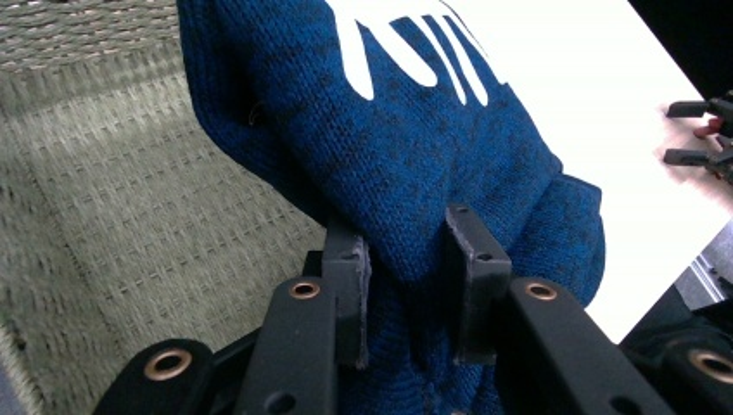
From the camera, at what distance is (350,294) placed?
7.7 centimetres

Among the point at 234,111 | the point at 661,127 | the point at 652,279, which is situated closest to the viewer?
the point at 234,111

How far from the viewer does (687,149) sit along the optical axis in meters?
0.48

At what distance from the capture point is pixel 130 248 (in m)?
0.28

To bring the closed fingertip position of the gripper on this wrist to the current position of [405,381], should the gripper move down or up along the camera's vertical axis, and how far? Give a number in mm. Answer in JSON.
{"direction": "down", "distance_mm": 34}

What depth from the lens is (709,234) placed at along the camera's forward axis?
0.48m

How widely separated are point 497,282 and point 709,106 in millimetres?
626

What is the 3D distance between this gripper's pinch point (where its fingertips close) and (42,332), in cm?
18.9

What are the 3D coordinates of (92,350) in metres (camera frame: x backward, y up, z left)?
(-0.220, -0.084, 0.162)

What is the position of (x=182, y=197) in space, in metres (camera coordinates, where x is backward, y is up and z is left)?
(-0.300, 0.008, 0.148)

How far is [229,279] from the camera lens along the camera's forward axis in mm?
291

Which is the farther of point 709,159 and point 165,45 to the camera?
point 709,159

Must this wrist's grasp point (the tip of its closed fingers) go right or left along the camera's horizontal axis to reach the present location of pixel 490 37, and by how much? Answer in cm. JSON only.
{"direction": "right", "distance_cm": 14.6}

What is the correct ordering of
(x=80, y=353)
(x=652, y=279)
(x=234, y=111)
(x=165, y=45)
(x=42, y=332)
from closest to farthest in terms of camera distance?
1. (x=234, y=111)
2. (x=42, y=332)
3. (x=80, y=353)
4. (x=165, y=45)
5. (x=652, y=279)

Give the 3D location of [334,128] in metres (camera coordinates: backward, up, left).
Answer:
(-0.084, 0.018, 0.007)

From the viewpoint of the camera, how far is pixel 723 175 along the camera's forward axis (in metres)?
0.47

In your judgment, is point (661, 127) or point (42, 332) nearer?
point (42, 332)

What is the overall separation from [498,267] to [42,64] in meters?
0.38

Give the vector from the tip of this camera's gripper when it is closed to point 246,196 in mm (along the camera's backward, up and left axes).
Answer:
(-201, 17, 110)

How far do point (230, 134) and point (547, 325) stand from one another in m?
0.08

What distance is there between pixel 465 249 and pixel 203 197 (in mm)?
273

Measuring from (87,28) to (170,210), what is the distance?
0.501 feet

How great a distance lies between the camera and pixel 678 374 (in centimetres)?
5.6

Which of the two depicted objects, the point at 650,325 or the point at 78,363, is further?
the point at 650,325

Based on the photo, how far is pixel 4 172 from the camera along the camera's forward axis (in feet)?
0.77

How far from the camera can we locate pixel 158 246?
0.28 meters

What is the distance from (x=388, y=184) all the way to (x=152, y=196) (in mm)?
270
